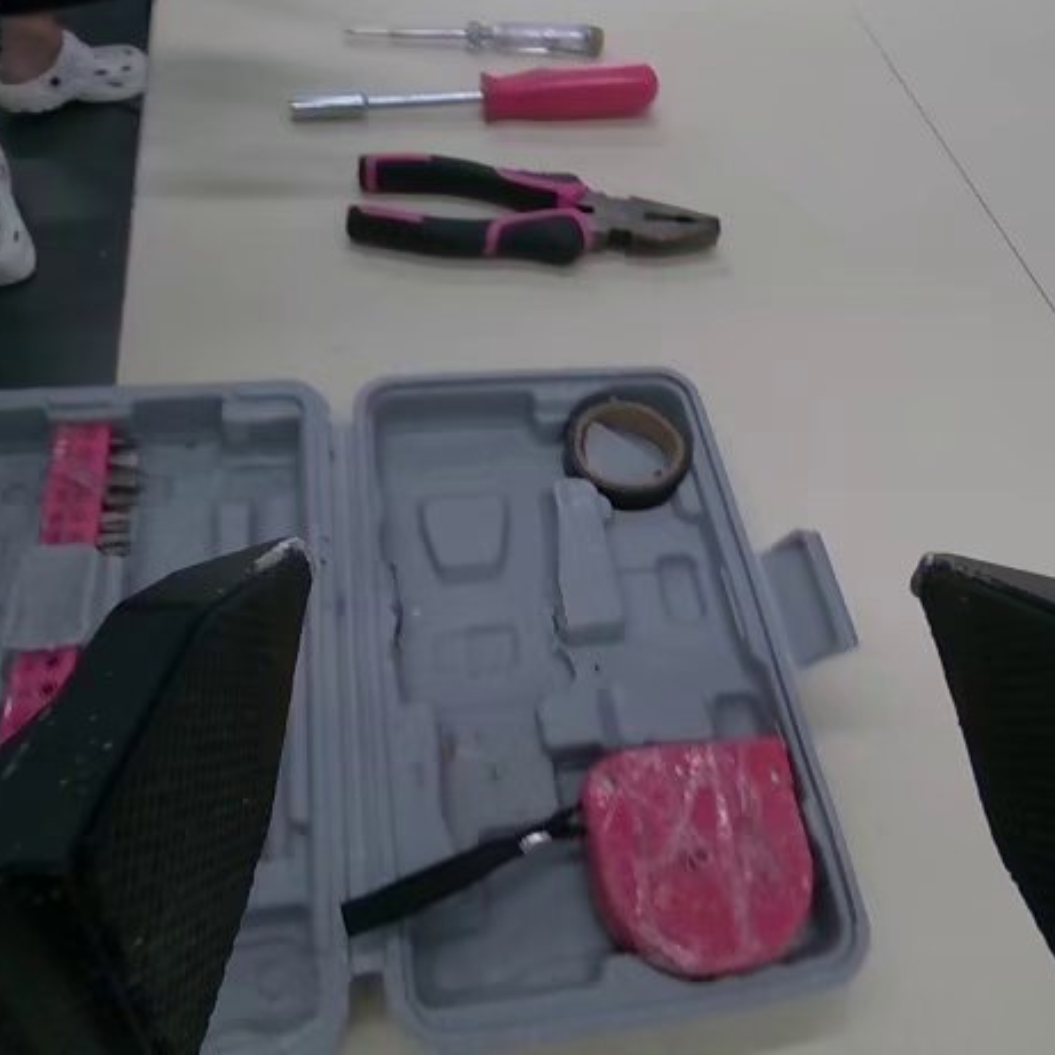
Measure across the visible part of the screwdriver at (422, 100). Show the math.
Actual span ≈ 17.0 cm
Endpoints: (291, 107), (654, 89)
Span in pixels = √((654 - 291)² + (107 - 89)²) = 363 px
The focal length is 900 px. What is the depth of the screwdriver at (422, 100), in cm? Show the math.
Distance = focal length · actual span / span in pixels = 900 · 17.0 / 363 = 42.1 cm
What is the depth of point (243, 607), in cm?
7.9
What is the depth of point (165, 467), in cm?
28.7
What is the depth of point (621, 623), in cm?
26.7
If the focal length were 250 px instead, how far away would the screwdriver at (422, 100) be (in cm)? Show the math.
Distance = focal length · actual span / span in pixels = 250 · 17.0 / 363 = 11.7 cm
